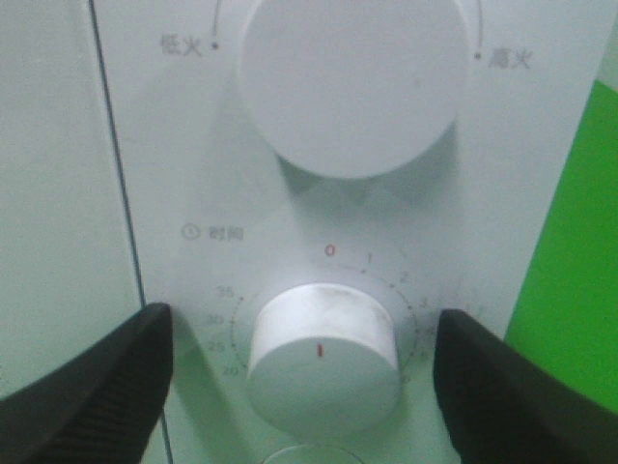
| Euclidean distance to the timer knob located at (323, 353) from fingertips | 0.015 m |
